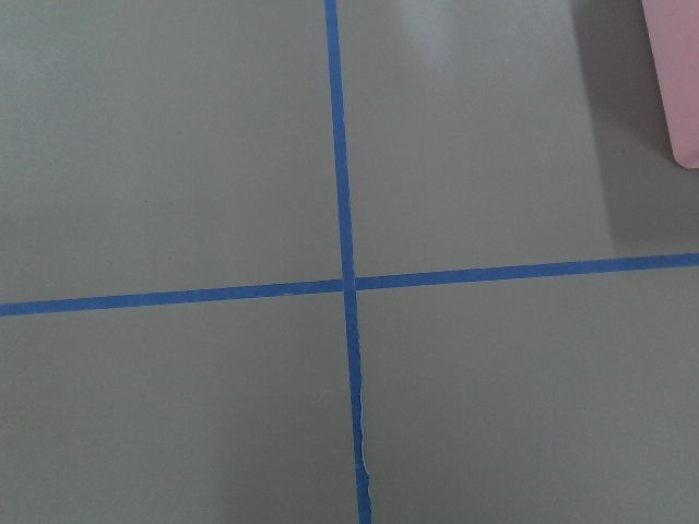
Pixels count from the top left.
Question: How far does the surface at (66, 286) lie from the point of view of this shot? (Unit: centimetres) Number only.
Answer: 41

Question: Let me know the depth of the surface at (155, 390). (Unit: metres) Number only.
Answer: 0.40

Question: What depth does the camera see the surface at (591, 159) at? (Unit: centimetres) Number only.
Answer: 41

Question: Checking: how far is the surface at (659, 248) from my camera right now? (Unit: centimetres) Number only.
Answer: 40

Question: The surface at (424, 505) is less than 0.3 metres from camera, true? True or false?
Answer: False

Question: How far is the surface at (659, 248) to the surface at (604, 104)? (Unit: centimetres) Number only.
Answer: 13

